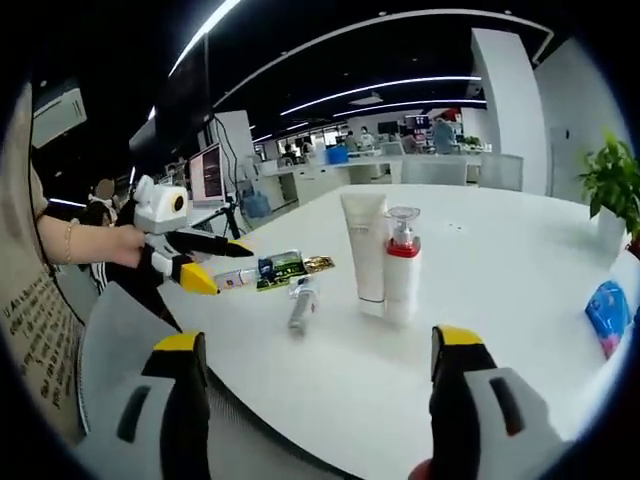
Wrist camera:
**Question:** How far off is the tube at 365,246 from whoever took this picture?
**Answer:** ~0.26 m

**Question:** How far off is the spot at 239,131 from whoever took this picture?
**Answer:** ~4.28 m

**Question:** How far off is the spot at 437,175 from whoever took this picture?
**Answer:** ~1.05 m

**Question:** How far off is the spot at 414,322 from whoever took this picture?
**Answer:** ~0.27 m

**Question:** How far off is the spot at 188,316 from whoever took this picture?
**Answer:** ~0.37 m

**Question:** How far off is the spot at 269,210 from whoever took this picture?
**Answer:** ~3.79 m

